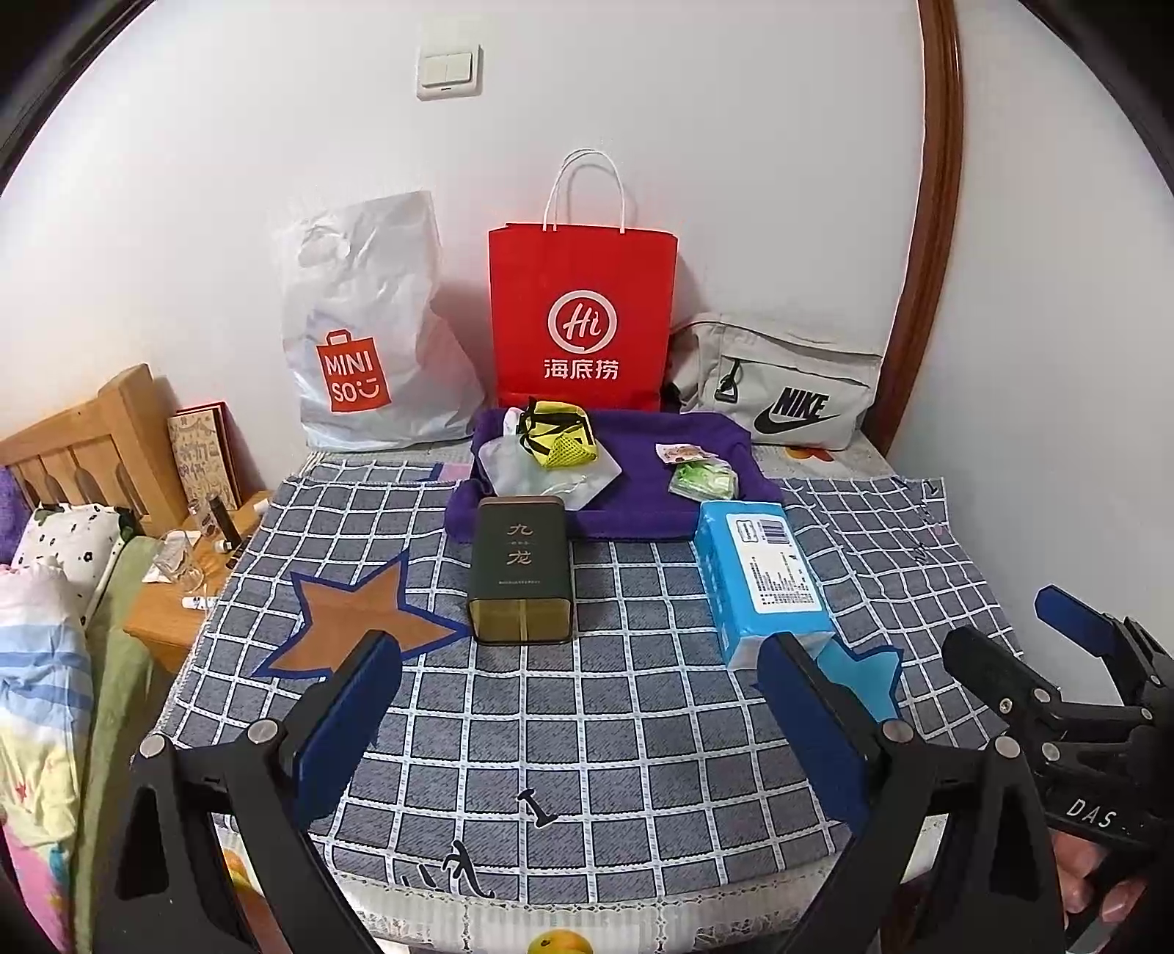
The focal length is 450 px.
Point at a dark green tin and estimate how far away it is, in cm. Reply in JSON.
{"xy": [522, 569], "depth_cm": 34.1}
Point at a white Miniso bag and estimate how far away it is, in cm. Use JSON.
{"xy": [367, 331], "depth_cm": 42.6}
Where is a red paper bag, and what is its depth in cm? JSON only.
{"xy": [584, 316], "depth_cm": 52.2}
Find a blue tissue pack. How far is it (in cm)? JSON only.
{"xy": [764, 573], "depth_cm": 35.5}
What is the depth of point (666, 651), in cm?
36.1
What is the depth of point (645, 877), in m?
0.216
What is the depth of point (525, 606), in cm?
32.9
